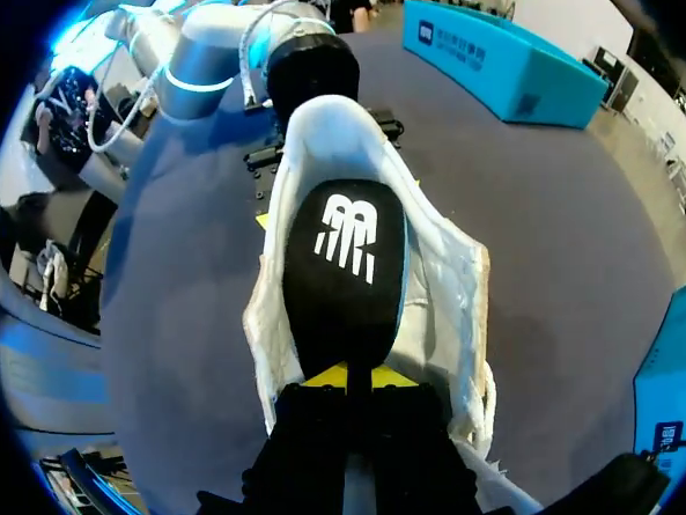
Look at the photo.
- which is deeper the insole near column 346, row 265 or point column 253, row 455
- It would be point column 253, row 455.
- How far away does point column 225, row 208 sit from the point where this was shot? Use inches.
- About 9.4 in from the camera.
- From the insole near column 346, row 265, how far is point column 191, row 249? Use inches.
- About 7.9 in, straight-line.
